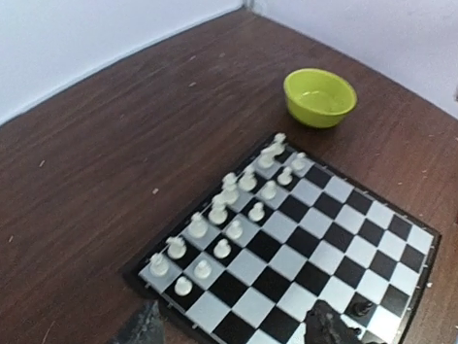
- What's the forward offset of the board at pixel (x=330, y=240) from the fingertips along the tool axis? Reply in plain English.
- Along the tool axis, the board sits beyond the tool tip by 0.217 meters.
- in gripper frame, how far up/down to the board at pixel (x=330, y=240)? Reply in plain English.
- The gripper's vertical error to the board at pixel (x=330, y=240), expressed in its own frame, is 0.156 meters down.
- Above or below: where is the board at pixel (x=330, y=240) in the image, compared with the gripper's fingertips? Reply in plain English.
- The board at pixel (x=330, y=240) appears above the gripper's fingertips in the image.
